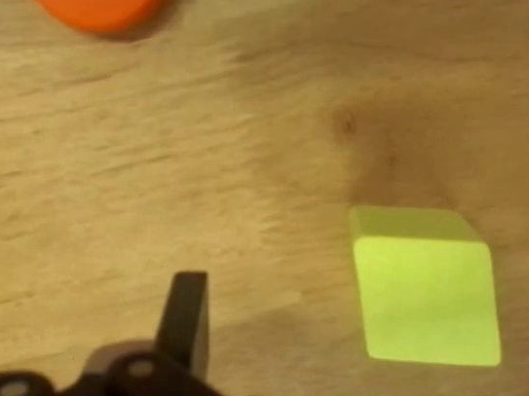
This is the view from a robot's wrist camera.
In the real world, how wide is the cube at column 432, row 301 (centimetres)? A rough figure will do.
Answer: I'd estimate 3 centimetres.
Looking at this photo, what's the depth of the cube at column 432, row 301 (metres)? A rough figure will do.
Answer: About 0.15 metres from the camera.
